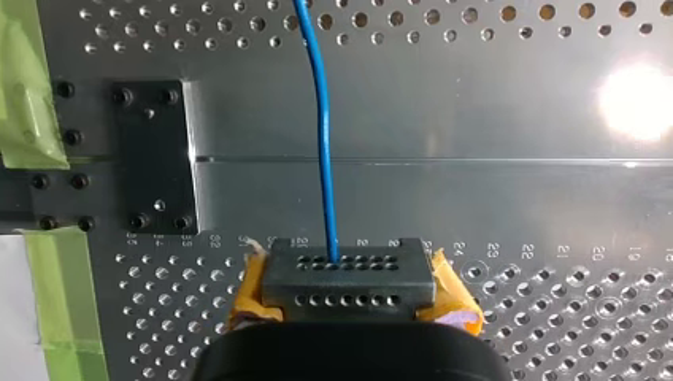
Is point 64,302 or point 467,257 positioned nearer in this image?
point 467,257

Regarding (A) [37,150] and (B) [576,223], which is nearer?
(B) [576,223]

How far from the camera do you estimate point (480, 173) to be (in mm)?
283

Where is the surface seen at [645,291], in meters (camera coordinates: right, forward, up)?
(0.182, 0.285, -0.052)

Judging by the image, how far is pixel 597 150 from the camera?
0.269 meters

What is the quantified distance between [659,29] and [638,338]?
181 millimetres

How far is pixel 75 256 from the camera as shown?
1.119ft

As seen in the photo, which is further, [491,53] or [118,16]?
[118,16]

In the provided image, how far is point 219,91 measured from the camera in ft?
0.967

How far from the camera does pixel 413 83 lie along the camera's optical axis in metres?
0.276

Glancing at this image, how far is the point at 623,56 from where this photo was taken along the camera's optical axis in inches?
10.04

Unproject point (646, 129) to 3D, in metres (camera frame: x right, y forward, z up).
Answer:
(0.169, 0.263, 0.041)

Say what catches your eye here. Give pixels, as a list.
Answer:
- dark orange-tabbed block (349, 281)

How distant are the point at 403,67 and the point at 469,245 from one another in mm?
114

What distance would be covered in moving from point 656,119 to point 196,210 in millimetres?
275

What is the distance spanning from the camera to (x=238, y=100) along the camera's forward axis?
0.294 meters

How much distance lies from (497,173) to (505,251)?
0.049 meters

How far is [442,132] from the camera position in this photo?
0.920 ft
